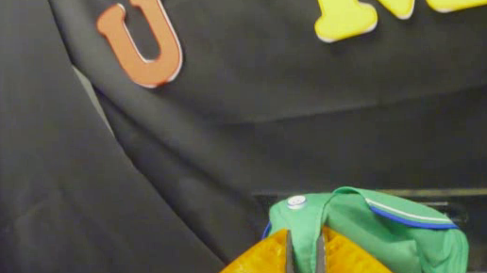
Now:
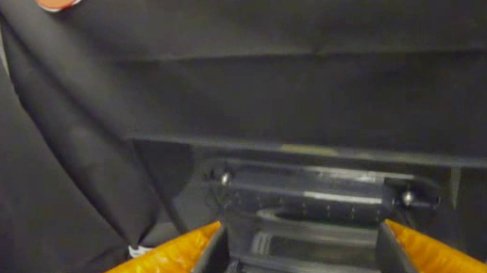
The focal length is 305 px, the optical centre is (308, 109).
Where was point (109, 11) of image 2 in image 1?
[201, 85]
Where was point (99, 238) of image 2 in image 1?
[209, 269]
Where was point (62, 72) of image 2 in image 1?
[165, 135]
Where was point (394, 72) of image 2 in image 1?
[449, 108]
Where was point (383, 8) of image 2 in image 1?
[428, 58]
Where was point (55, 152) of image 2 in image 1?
[163, 201]
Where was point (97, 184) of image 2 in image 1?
[206, 225]
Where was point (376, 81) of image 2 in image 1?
[436, 117]
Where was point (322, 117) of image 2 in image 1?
[398, 151]
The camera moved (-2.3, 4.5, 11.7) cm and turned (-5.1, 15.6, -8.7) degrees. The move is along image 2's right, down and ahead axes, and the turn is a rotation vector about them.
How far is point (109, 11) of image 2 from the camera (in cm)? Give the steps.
Match in image 1: (201, 85)
Lens distortion: too large to triangulate
Estimated depth ≈ 45.9 cm
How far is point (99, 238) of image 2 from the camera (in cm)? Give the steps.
Match in image 1: (209, 269)
Lens distortion: too large to triangulate
Estimated depth ≈ 81.3 cm
